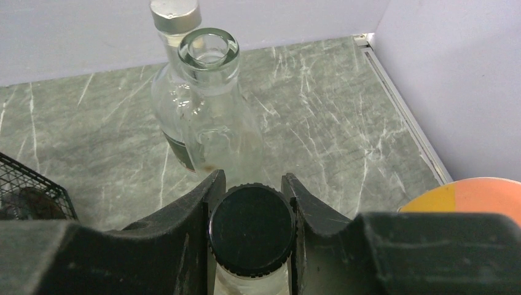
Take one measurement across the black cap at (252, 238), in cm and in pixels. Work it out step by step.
True span ≈ 3.1 cm
Opposite edges: (252, 184), (252, 276)
Apparent span = 276 - 184 = 92 px
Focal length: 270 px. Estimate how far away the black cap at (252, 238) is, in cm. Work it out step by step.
Depth = focal length * true span / apparent span = 270 * 3.1 / 92 = 9.1 cm
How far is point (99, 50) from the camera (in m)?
0.413
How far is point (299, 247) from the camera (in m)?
0.082
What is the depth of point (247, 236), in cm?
9.1
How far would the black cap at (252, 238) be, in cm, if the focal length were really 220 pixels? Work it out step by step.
Depth = focal length * true span / apparent span = 220 * 3.1 / 92 = 7.4 cm
